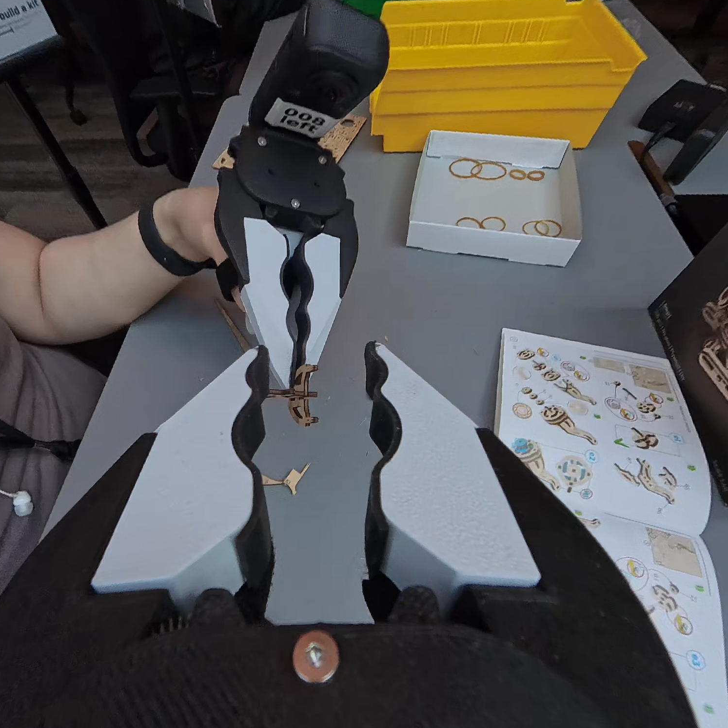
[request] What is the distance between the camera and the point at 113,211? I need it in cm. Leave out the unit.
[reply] 162.0
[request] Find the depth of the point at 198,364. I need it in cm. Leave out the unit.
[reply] 35.9
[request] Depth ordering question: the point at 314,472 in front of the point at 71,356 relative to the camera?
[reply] Yep
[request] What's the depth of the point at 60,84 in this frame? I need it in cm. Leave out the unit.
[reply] 224.5
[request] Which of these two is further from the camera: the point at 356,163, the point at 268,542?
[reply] point at 356,163
